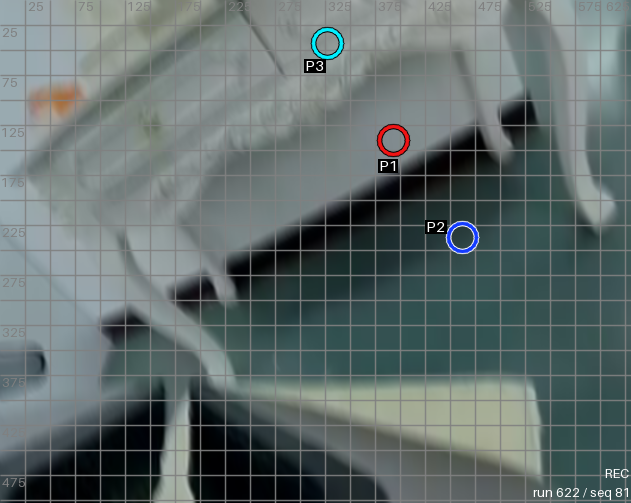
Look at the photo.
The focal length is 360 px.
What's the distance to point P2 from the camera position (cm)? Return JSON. {"answer_cm": 97.7}
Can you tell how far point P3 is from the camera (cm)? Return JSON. {"answer_cm": 47.7}
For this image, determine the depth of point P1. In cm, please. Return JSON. {"answer_cm": 107.1}
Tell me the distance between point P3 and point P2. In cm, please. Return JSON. {"answer_cm": 66.3}
